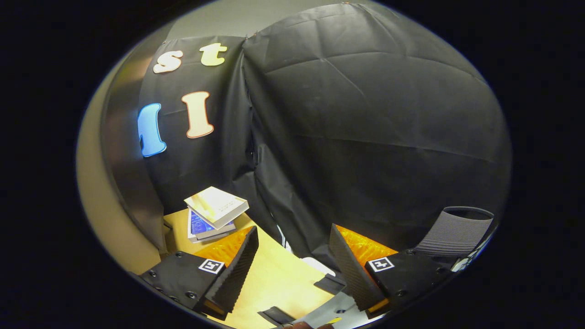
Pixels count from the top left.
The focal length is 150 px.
(1) How far does the camera sit from the spot at x=394, y=98?
Solution: 32.6 cm
(2) How far does the camera sit from the spot at x=180, y=217?
Solution: 51.0 cm
(3) How far does the camera sit from the spot at x=377, y=99?
Solution: 36.4 cm
(4) How far does the camera sit from the spot at x=293, y=156?
Solution: 70.9 cm
